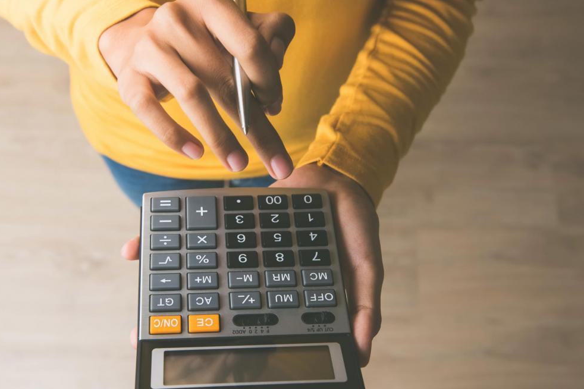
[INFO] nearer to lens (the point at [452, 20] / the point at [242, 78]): the point at [242, 78]
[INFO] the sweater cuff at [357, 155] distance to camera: 71.2 cm
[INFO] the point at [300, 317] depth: 66.8 cm
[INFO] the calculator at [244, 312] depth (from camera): 66.6 cm
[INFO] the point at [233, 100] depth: 61.6 cm
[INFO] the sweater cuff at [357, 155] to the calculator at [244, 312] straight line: 15.6 cm
